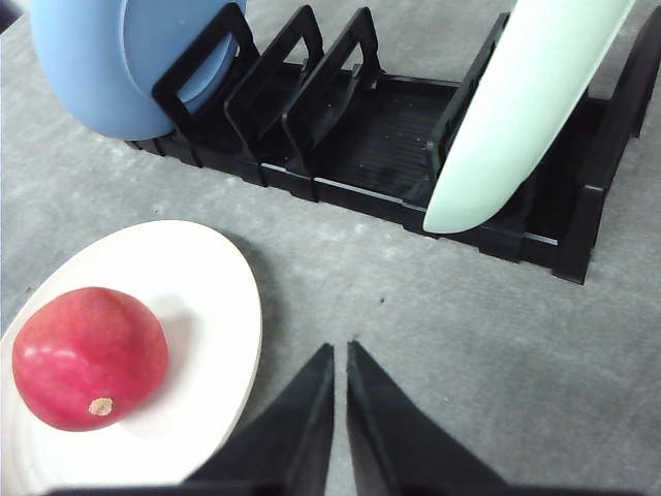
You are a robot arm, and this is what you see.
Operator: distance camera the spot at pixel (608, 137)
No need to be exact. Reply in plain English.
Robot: 8 in, roughly.
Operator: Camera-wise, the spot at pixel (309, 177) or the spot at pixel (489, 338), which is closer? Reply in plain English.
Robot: The spot at pixel (489, 338) is closer.
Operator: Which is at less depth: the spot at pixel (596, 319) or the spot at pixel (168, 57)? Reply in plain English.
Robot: The spot at pixel (596, 319) is nearer the lens.
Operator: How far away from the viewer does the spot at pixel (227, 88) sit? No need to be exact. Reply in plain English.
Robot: About 16 in.
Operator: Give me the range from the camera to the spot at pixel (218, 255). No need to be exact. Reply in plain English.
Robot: About 12 in from the camera.
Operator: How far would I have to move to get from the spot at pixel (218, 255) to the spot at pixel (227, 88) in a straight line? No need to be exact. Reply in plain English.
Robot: ~7 in
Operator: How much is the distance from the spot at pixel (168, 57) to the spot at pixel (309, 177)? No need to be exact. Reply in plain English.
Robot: Approximately 5 in.
